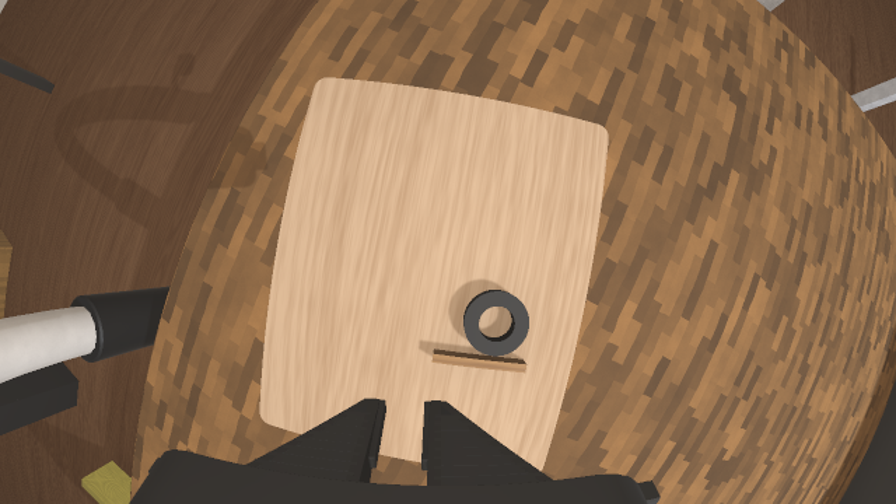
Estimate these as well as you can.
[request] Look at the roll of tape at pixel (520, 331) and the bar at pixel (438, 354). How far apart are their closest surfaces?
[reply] 5 mm
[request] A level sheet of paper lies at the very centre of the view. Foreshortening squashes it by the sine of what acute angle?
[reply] 89°
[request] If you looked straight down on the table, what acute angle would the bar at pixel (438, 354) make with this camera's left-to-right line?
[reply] 8°
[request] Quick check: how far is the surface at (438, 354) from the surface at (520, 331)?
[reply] 75 mm
